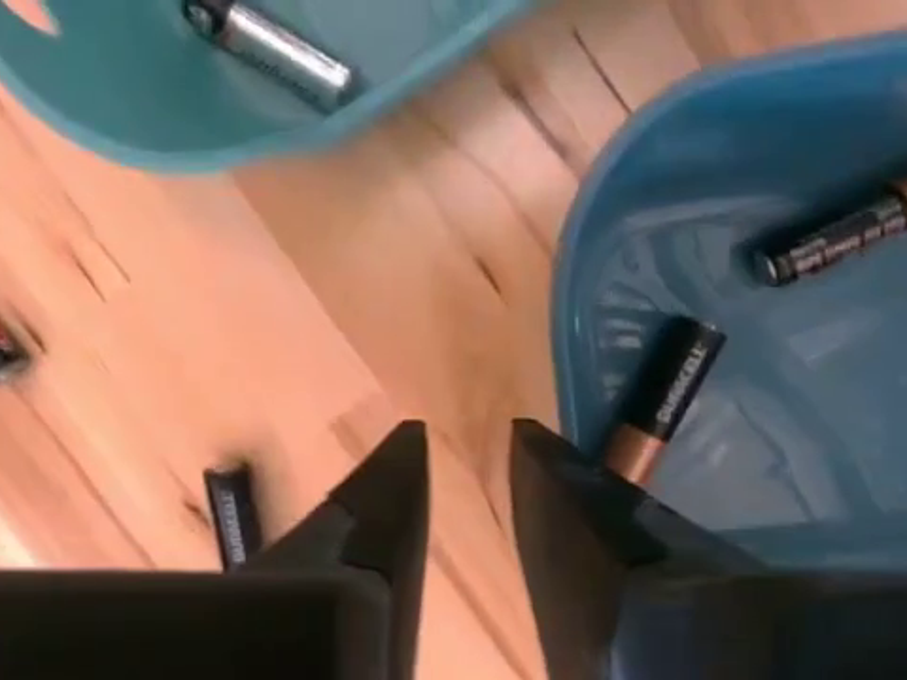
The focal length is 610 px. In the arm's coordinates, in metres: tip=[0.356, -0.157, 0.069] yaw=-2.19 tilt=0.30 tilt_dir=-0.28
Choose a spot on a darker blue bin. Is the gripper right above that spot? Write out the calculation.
Darker blue bin: at (851, 378)
Going straight down, the gripper lands at: (467, 392)
Gap right in the image ≈ 0.104 m
Gap up in the image ≈ 0.005 m
Image right, in the arm's axes = (cos(yaw), sin(yaw)) = (cos(-2.19), sin(-2.19)) = (-0.580, -0.814)
Image up, in the arm's axes = (-sin(yaw), cos(yaw)) = (0.814, -0.580)
Move = gap right × image right + gap up × image up = 0.104 × (-0.580, -0.814) + 0.005 × (0.814, -0.580) = (-0.056, -0.088) m
Goal = tip + move = (0.356, -0.157) + (-0.056, -0.088) = (0.300, -0.245) m
Distance to move = √((-0.056)² + (-0.088)²) = 0.104 m
Lined up (within 0.02 m)? 0.104 ≥ 0.02, so no
